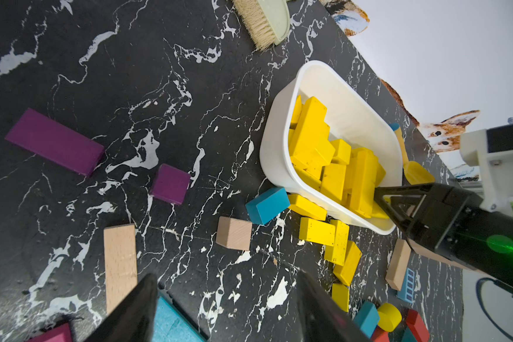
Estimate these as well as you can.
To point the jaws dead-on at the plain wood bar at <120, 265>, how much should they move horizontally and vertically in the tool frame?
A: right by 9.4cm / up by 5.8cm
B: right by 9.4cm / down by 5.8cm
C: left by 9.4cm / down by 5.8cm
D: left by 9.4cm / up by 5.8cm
C
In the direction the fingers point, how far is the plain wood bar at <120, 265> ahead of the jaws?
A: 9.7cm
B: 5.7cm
B
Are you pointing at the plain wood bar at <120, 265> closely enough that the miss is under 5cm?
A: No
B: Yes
A
